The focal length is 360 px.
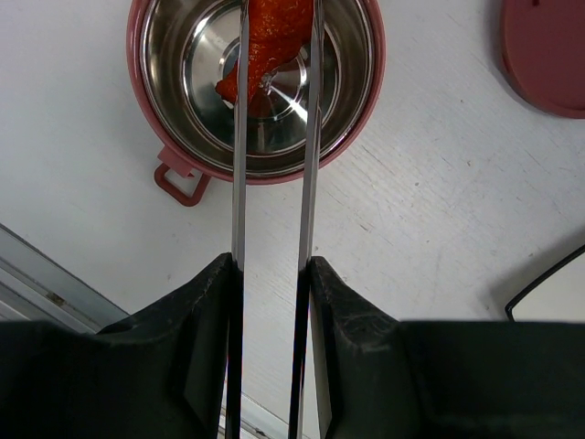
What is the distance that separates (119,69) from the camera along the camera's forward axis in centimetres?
25.8

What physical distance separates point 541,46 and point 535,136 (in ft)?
0.210

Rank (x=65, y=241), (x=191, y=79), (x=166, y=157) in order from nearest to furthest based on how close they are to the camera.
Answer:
(x=166, y=157) < (x=191, y=79) < (x=65, y=241)

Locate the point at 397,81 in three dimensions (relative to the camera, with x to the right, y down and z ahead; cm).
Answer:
(8.3, -10.4, 26.4)

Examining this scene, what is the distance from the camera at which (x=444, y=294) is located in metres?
0.297

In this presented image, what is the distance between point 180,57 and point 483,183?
243 mm

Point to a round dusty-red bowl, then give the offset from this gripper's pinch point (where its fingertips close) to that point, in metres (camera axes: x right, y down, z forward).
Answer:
(274,176), offset (-0.001, -0.045, 0.065)

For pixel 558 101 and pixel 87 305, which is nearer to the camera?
pixel 558 101

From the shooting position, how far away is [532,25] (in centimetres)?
25.1

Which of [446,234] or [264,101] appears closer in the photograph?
[264,101]

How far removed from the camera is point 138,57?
0.200m

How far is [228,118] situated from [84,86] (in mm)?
108

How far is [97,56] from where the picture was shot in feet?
0.840

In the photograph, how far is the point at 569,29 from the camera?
0.254 meters

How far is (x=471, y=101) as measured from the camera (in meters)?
0.268

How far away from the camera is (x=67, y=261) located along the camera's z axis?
0.282 meters

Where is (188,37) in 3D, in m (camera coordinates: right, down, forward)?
(-0.065, -0.123, 0.237)

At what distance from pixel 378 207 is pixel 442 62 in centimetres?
11.6
